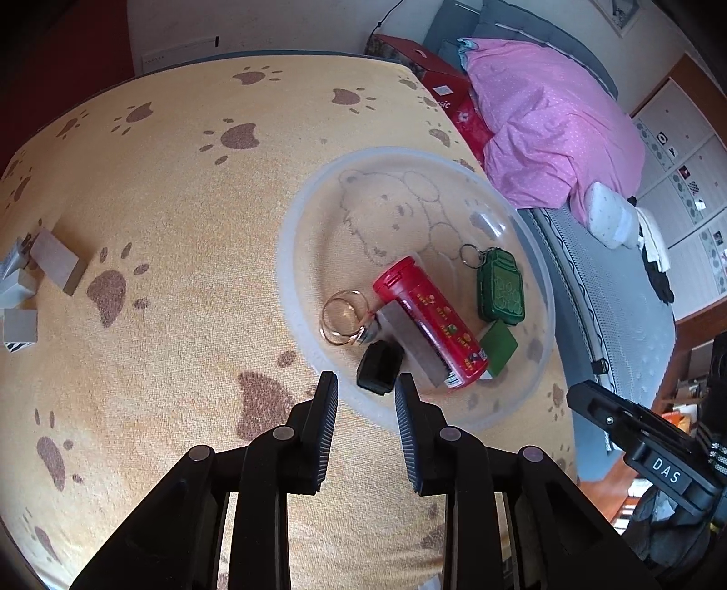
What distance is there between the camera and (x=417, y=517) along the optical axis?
15.6 centimetres

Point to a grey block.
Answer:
(414, 345)

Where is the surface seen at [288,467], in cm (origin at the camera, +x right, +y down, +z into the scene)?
(-2.2, 4.6, 6.9)

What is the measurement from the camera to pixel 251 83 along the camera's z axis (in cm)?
23.8

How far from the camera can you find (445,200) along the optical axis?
0.25 m

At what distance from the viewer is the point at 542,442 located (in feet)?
0.66

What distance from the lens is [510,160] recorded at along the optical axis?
90.5 cm

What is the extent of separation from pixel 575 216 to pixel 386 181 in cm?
114.1

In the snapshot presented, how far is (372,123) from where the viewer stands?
26.0 centimetres

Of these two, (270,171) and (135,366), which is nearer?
(135,366)

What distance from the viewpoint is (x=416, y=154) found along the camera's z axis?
8.45 inches

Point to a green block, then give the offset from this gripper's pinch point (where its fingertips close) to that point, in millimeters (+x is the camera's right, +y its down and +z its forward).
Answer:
(498,341), offset (101, -10, 63)

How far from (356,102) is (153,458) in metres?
0.39

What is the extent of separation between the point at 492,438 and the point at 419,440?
0.15 m

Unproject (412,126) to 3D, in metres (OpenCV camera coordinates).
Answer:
(0.057, -0.215, 0.279)

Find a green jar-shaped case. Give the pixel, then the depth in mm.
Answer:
(500, 286), 209 mm

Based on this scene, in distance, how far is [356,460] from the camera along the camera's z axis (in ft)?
0.53

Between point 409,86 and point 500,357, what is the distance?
0.39m

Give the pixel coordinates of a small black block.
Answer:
(380, 366)

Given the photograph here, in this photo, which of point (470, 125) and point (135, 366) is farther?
point (470, 125)

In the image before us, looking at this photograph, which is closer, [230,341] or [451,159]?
[230,341]

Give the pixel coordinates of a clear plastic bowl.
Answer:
(296, 272)

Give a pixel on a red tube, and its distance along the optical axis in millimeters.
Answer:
(427, 327), 169 millimeters
